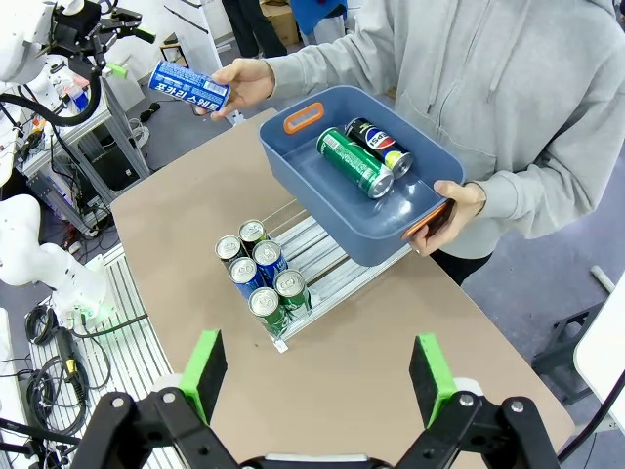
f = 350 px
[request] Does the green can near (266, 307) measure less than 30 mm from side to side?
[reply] No
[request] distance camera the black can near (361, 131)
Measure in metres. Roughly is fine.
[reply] Around 0.54 m.
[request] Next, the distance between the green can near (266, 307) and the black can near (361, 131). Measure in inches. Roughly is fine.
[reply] Close to 13 in.
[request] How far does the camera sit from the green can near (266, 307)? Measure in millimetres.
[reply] About 577 mm from the camera.
